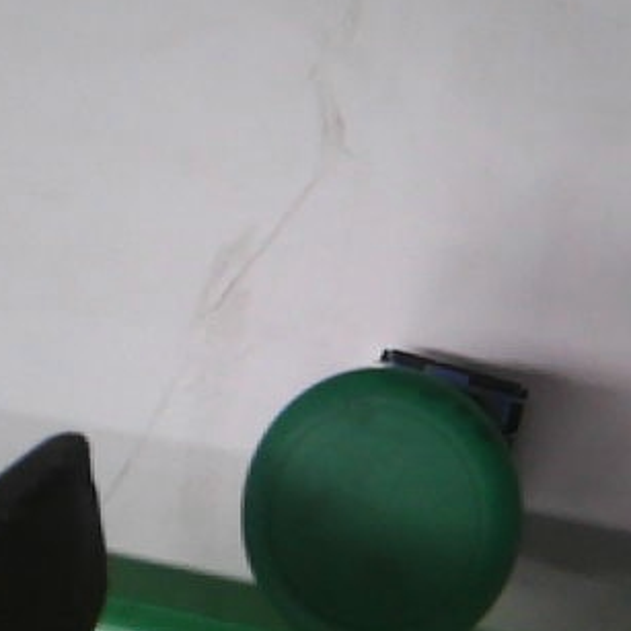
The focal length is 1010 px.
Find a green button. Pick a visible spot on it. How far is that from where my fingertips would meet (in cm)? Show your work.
Where the fingertips would meet: pixel (455, 498), depth ≈ 11.7 cm
Green button: pixel (383, 502), depth ≈ 13.8 cm
Ahead = object depth − fingertip depth = 13.8 − 11.7 = 2.1 cm
Right of the fingertips ≈ -0.9 cm
Down from the fingertips ≈ 0.6 cm
Straight-line distance = √(ahead² + right² + down²) = √(2.1² + (-0.9)² + 0.6²) = 2.4 cm
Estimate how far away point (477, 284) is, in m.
0.216
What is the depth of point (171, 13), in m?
0.233
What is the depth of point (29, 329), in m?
0.226
